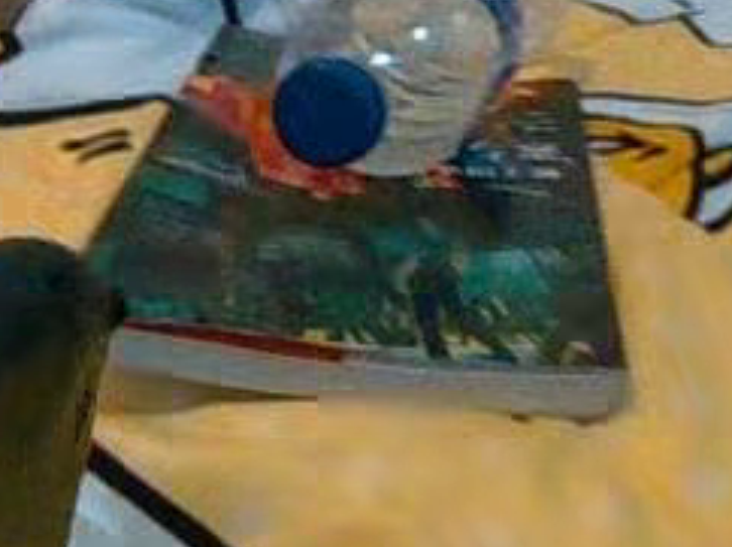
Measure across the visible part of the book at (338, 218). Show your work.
Physical span ≈ 14.1 cm
Opposite edges: (122, 196), (603, 247)
Span in the image = √((603 − 122)² + (247 − 196)²) = 484 px
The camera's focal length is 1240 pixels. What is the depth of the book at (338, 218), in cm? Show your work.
Depth = focal length × physical span / span in the image = 1240 × 14.1 / 484 = 36.1 cm
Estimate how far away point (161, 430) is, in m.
0.295
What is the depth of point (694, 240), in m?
0.376
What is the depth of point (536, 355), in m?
0.308
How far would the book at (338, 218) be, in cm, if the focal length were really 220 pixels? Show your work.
Depth = focal length × physical span / span in the image = 220 × 14.1 / 484 = 6.4 cm
